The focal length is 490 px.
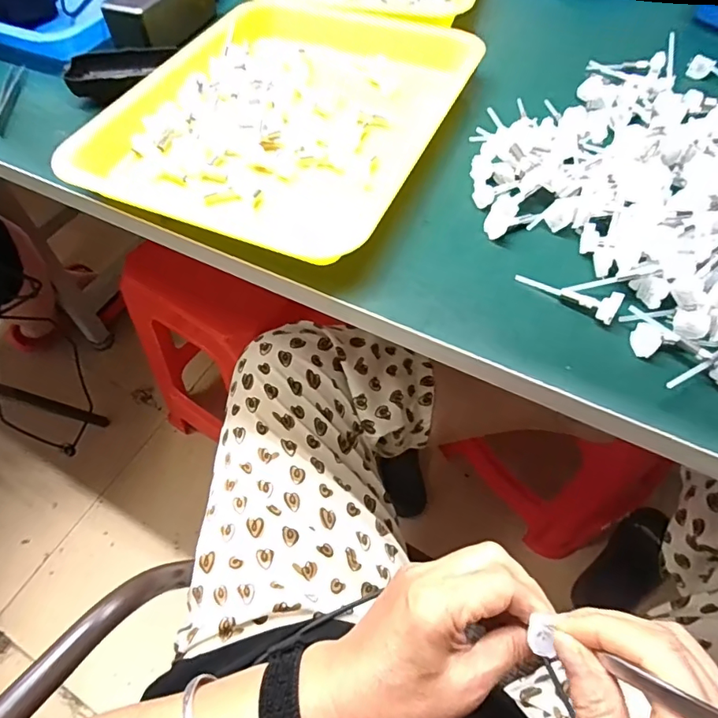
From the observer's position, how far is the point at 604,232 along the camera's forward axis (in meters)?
0.348

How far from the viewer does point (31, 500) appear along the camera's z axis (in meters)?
1.006

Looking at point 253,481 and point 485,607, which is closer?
point 485,607

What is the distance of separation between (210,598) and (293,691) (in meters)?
0.193

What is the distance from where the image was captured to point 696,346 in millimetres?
296

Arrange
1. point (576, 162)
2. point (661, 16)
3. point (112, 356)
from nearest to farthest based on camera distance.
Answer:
point (576, 162)
point (661, 16)
point (112, 356)

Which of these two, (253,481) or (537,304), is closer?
(537,304)

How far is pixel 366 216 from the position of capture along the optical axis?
0.363m

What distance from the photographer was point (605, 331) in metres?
0.319

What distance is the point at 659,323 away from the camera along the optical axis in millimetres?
310

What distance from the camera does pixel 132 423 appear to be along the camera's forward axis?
1.103m

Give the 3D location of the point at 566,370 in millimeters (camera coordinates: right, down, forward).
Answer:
(125, 8, 304)

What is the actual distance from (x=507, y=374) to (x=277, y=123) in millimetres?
291

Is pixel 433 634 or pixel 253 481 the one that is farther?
pixel 253 481

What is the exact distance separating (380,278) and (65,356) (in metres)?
1.161

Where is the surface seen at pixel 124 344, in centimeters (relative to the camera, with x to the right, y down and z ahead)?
(-59.6, -3.5, 121.3)

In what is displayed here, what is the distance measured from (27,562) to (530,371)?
41.57 inches

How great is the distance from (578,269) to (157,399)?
1015mm

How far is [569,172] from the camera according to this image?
37.3cm

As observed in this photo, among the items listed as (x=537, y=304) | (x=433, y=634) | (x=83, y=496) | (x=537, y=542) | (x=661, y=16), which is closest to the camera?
(x=433, y=634)

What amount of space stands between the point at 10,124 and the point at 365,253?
0.373 meters

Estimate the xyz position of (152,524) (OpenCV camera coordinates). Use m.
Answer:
(-0.421, 0.337, 0.964)

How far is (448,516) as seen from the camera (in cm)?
98.0
